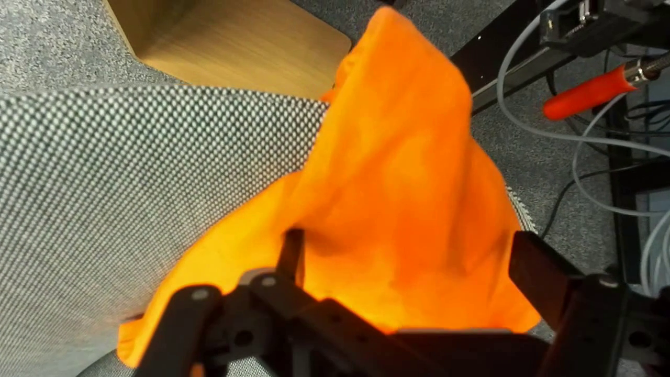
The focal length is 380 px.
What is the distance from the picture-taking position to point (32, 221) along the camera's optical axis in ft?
0.47

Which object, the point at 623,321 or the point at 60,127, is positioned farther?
the point at 60,127

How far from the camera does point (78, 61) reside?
96.8cm

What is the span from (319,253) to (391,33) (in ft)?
0.29

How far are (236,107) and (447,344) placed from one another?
4.04 inches

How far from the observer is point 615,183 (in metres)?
1.30

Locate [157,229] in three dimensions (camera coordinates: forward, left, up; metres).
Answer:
(0.172, 0.080, -0.017)

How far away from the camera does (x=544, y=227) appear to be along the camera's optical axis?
48.80 inches

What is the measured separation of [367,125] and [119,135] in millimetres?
86

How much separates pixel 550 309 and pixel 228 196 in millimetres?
130

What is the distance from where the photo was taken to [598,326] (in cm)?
8.9

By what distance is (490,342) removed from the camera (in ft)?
0.30

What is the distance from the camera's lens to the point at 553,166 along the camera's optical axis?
50.56 inches

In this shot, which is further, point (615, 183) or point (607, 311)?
point (615, 183)

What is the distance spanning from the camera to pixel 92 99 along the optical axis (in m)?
0.12

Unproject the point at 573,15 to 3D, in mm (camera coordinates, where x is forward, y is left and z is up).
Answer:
(238, -147, 109)

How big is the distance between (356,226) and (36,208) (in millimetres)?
118

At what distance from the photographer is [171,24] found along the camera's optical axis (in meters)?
1.05

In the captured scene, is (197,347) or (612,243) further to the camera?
(612,243)

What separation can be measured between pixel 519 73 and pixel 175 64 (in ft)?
3.19

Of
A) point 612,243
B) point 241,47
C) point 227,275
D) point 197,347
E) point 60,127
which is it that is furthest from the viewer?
point 612,243

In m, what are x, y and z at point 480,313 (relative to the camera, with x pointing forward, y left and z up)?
(0.176, -0.066, -0.056)

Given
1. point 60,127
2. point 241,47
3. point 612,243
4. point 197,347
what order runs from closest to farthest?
point 197,347 → point 60,127 → point 241,47 → point 612,243
